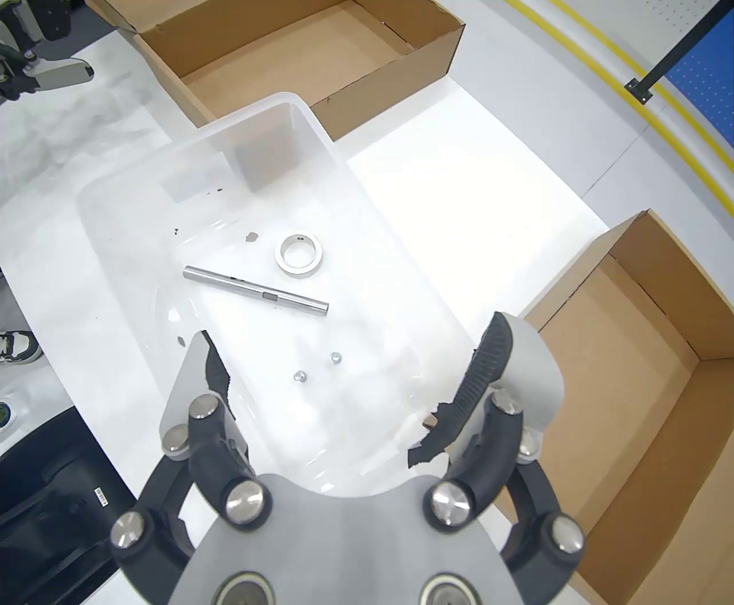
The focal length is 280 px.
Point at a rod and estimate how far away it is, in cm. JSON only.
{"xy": [256, 289], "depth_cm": 28.3}
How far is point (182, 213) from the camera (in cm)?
27.0
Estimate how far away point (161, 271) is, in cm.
26.9
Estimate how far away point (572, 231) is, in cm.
33.8
